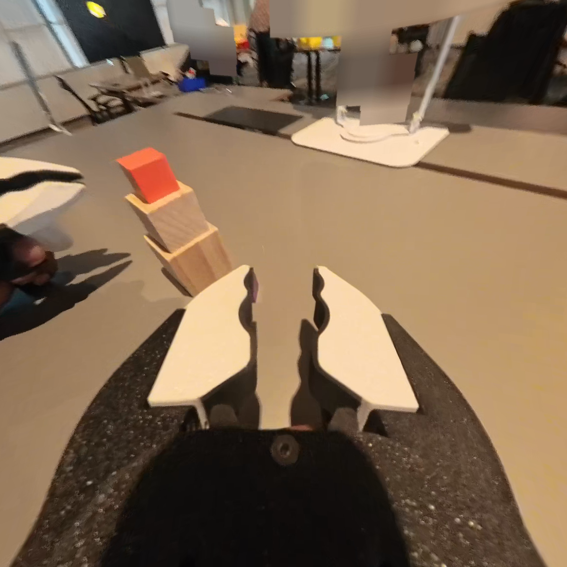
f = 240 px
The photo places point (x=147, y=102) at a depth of 10 feet.
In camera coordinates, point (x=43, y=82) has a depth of 14 feet.
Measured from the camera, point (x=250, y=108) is 2 feet away.
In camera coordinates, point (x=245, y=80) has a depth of 15 feet.
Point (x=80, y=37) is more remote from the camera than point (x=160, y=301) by 12 feet.
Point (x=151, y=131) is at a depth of 2 feet.
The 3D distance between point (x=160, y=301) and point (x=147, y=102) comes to 13 feet.
